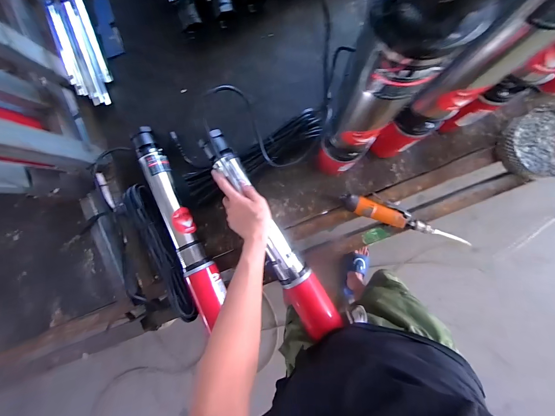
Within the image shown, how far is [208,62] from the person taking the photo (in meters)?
0.64

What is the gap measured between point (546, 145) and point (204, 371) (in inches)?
29.89

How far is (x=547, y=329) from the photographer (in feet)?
4.06

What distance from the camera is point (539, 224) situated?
1.14 m

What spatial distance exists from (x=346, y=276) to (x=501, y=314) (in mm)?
808

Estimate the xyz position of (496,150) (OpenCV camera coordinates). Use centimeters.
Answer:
(46.9, -12.3, 57.0)

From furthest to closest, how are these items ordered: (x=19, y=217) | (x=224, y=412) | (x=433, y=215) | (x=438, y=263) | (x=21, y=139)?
(x=438, y=263) → (x=19, y=217) → (x=433, y=215) → (x=21, y=139) → (x=224, y=412)

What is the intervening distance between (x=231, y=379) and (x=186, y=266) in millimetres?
289

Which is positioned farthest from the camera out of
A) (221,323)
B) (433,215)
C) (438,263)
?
(438,263)

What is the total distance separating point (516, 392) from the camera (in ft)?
4.43

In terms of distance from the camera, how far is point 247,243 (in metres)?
0.48

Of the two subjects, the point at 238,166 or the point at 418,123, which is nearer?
the point at 418,123

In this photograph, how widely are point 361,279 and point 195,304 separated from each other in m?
0.98

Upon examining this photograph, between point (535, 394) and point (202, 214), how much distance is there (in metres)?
1.79

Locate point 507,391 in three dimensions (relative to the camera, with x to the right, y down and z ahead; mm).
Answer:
(1179, 944, 1379)

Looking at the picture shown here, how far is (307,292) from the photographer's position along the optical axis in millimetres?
557

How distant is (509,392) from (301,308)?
1571 mm

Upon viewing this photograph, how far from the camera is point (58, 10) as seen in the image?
2.148ft

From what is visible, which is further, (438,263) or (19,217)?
(438,263)

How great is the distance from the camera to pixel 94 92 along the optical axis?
644 millimetres

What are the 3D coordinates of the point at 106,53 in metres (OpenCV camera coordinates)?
(-0.458, -0.412, 0.667)

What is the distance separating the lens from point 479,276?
1.40m

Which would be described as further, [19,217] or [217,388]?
[19,217]
